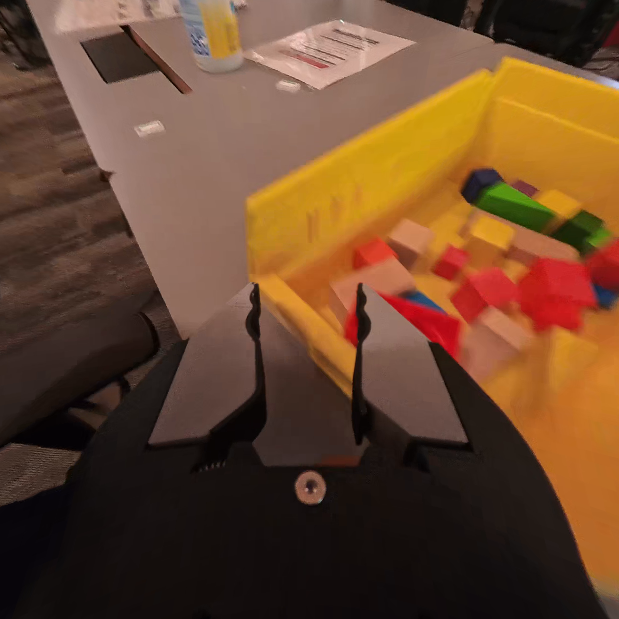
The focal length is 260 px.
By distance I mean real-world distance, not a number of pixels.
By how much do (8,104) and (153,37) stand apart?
2758mm

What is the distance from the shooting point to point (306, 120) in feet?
1.234

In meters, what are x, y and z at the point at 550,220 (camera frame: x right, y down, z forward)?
(0.213, -0.079, 0.229)

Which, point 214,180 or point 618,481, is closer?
point 618,481

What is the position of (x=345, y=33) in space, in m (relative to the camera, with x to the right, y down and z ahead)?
(0.076, -0.582, 0.548)

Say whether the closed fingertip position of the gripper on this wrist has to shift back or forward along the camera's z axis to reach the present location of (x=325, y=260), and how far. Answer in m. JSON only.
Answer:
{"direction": "forward", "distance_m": 0.053}

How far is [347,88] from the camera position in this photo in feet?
1.397

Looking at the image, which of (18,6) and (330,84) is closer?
(330,84)

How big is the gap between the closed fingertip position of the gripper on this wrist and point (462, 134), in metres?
0.232

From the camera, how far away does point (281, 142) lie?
350mm

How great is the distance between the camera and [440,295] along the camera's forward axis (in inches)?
8.63

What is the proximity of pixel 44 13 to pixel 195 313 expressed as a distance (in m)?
1.030

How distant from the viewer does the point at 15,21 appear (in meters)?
2.634

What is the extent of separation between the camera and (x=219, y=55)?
0.443m

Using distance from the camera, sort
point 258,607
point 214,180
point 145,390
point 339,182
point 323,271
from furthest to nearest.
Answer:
point 214,180, point 323,271, point 339,182, point 145,390, point 258,607

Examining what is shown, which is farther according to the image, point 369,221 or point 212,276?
point 212,276

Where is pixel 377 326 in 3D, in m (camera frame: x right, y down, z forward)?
(0.026, 0.007, 0.099)

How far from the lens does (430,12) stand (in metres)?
0.875

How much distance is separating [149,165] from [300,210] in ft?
0.925

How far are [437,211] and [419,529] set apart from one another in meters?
0.284

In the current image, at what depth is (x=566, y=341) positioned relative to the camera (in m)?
0.176

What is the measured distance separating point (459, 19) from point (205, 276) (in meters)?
1.424

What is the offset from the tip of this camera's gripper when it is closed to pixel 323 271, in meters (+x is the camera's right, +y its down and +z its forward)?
(0.012, -0.016, 0.058)

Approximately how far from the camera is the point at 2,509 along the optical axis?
0.220m

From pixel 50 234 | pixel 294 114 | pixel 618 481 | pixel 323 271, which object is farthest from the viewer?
pixel 50 234

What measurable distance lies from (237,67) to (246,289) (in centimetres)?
55.9

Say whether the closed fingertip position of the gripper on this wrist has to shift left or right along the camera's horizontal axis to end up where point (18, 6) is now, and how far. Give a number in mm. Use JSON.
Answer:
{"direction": "left", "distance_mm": 2919}
